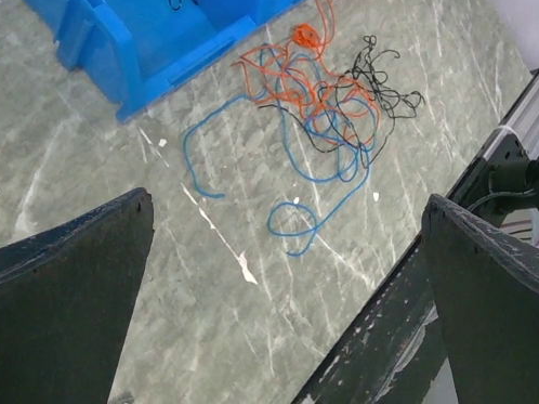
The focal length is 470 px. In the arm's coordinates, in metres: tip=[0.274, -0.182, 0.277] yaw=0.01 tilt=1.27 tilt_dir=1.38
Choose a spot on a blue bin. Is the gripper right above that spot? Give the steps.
Blue bin: pixel (127, 57)
Where the gripper would land: (111, 256)
Offset right in the picture: about -0.028 m, ignoring height (the point only appears right of the landing spot because of the viewpoint)
Offset up in the picture: about 0.116 m
Picture right, in the arm's axes = (cos(yaw), sin(yaw)) = (cos(0.01), sin(0.01)) = (1.000, 0.010)
Picture up, in the arm's axes = (-sin(yaw), cos(yaw)) = (-0.010, 1.000)
Move = offset right * picture right + offset up * picture up = -0.028 * (1.000, 0.010) + 0.116 * (-0.010, 1.000) = (-0.029, 0.116) m
Goal = tip + move = (0.274, -0.182) + (-0.029, 0.116) = (0.245, -0.066) m
Length of the move = sqrt((-0.029)^2 + 0.116^2) = 0.120 m
Lined up (within 0.02 m)? 0.120 >= 0.02, so no
